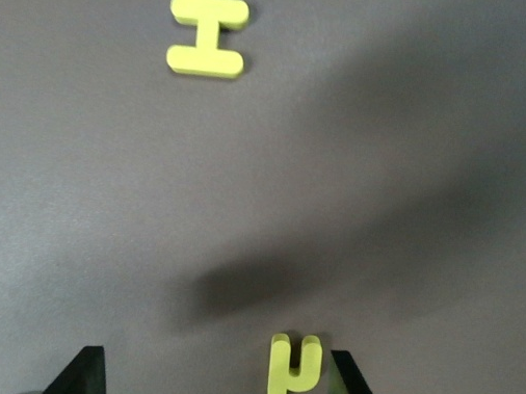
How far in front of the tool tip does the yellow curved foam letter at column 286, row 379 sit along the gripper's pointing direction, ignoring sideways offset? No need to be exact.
2 cm
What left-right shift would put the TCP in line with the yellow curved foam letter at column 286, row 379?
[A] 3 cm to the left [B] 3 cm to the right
[B] 3 cm to the right
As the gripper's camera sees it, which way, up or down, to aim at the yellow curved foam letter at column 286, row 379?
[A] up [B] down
[B] down
